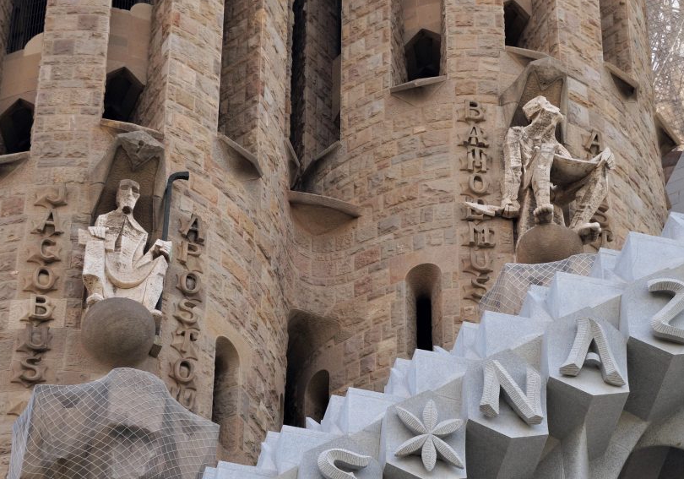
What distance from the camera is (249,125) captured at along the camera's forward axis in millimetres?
30831

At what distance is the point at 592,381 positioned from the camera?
23841 millimetres

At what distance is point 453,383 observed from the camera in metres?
23.7

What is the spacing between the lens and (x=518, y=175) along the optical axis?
3049 centimetres

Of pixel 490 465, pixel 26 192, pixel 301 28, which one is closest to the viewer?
pixel 490 465

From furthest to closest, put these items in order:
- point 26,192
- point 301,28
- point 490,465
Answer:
point 301,28, point 26,192, point 490,465

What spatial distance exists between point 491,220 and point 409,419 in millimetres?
7385

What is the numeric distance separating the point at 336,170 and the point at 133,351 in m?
5.95

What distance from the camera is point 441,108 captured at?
31645mm

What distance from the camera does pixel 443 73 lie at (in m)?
32.1

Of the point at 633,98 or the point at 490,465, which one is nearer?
the point at 490,465

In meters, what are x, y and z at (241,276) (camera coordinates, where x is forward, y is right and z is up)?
(29.09, -0.98, -0.36)

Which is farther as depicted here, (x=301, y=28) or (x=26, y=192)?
(x=301, y=28)

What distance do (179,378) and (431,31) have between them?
7.25 m

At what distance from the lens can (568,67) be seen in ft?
106

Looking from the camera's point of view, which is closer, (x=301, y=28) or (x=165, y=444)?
(x=165, y=444)

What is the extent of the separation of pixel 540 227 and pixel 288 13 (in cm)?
507

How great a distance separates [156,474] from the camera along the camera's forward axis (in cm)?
2448

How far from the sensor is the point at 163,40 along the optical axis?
30.3m

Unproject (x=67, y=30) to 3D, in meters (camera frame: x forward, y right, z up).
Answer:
(29.94, -2.73, 2.08)

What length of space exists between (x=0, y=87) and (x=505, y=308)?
6.37 meters

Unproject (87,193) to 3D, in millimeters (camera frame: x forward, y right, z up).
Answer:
(28344, -2400, 438)

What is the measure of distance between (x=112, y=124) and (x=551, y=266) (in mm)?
4713
